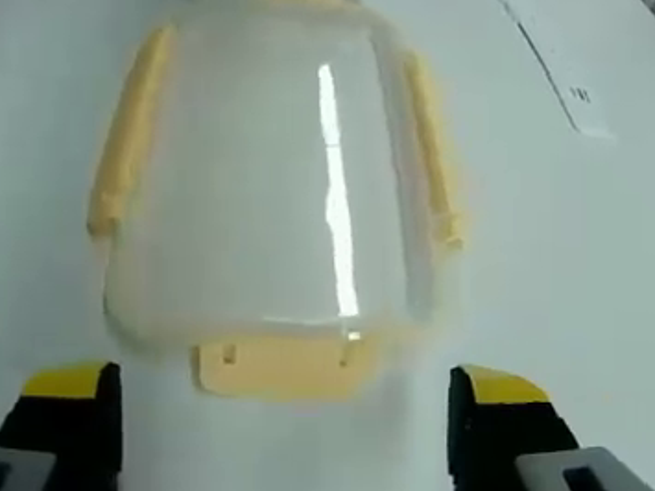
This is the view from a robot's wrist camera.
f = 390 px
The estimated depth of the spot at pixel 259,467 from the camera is 12.8 centimetres.
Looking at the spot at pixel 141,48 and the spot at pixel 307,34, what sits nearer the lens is the spot at pixel 141,48.
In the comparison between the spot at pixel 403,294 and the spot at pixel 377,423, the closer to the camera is the spot at pixel 377,423.
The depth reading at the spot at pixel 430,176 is 18.9 centimetres.
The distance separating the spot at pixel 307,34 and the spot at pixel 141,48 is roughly 10.1 centimetres.
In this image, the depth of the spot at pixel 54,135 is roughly 15.4 centimetres.
